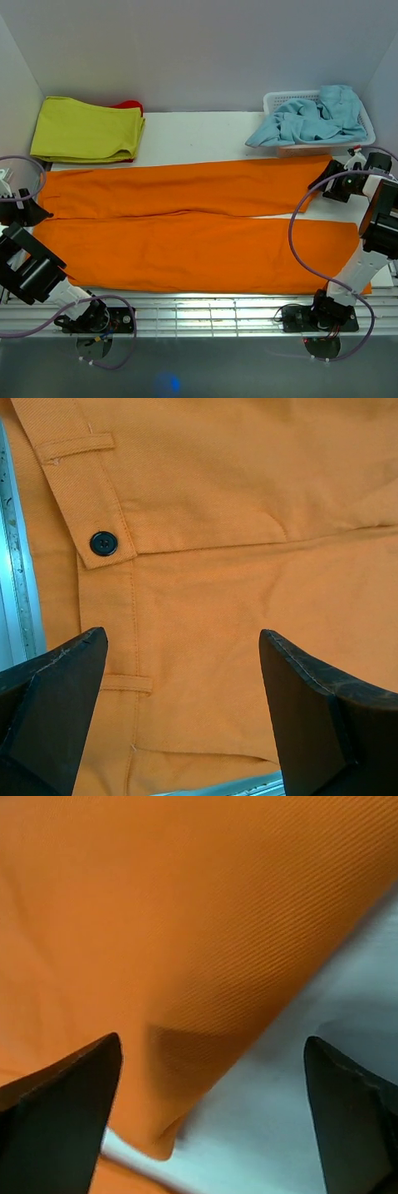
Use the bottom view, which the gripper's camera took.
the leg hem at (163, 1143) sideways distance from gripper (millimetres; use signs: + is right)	-25
